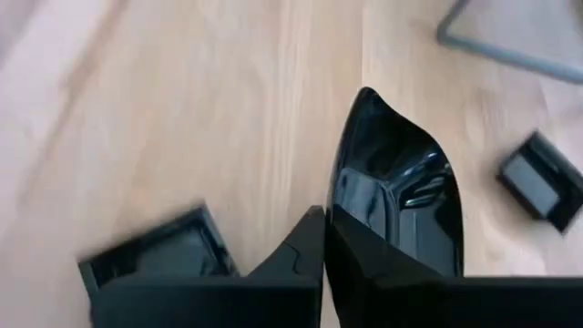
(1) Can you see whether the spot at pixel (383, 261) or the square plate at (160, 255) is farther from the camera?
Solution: square plate at (160, 255)
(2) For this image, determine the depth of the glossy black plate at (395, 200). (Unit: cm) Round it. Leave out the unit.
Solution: 13
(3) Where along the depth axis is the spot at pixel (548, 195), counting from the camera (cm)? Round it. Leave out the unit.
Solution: 23
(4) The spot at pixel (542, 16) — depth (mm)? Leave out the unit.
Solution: 359
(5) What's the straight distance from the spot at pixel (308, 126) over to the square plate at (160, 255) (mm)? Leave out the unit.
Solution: 125
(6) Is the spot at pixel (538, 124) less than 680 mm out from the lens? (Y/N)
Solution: Y
